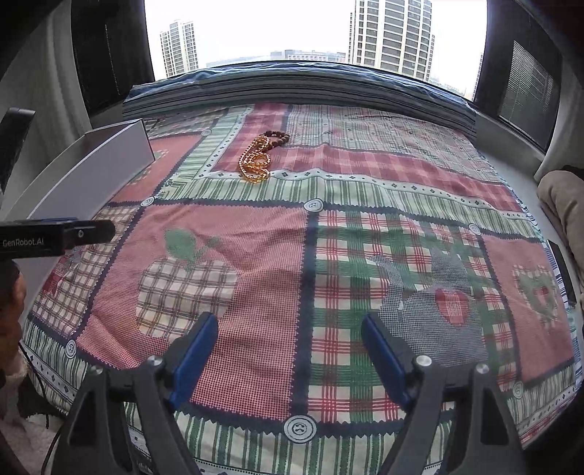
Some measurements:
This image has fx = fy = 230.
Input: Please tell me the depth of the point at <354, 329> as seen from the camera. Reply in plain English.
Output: In this image, the depth of the point at <354, 329> is roughly 176 millimetres.
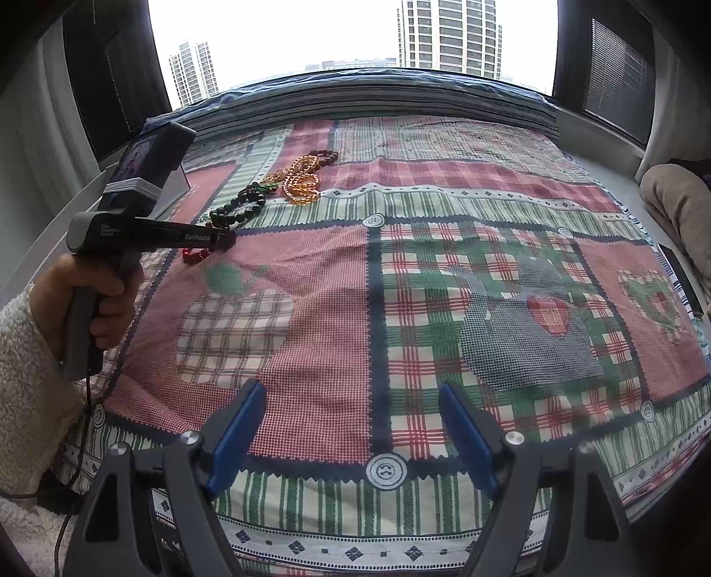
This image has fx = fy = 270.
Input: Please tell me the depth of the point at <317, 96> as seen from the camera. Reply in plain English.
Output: In this image, the depth of the point at <317, 96> is roughly 498 millimetres.
